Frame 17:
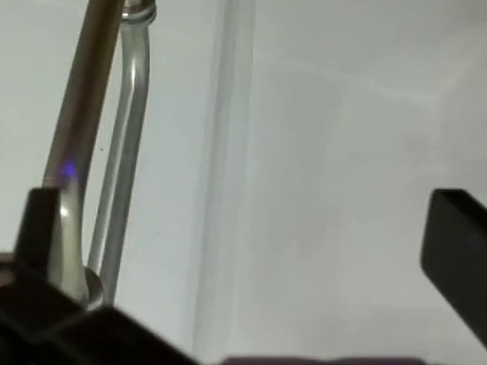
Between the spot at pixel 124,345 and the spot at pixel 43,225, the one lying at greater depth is the spot at pixel 43,225.
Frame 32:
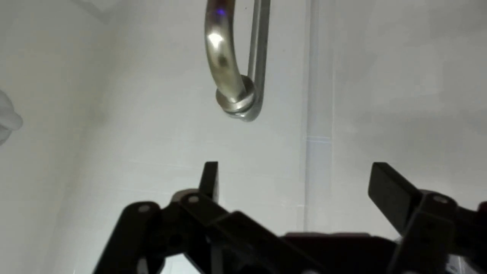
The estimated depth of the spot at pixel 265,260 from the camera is 7.7 centimeters.
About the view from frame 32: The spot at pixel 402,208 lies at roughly 13.0 centimeters from the camera.
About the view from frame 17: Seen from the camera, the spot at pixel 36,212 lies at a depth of 13.7 centimeters.
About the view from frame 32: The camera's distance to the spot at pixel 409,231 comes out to 9.0 centimeters.
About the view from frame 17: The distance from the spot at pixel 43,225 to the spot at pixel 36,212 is 0.6 centimeters.
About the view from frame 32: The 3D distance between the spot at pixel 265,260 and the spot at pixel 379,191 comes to 10.0 centimeters.
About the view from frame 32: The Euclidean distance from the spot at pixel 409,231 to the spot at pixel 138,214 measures 9.3 centimeters.
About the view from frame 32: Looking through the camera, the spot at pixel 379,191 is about 15.1 centimeters away.
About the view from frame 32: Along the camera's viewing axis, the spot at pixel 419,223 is 9.4 centimeters out.
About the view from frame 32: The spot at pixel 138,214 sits 10.3 centimeters from the camera.
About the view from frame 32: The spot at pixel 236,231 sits 8.9 centimeters from the camera.
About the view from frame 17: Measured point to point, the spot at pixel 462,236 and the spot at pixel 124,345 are 9.0 centimeters apart.
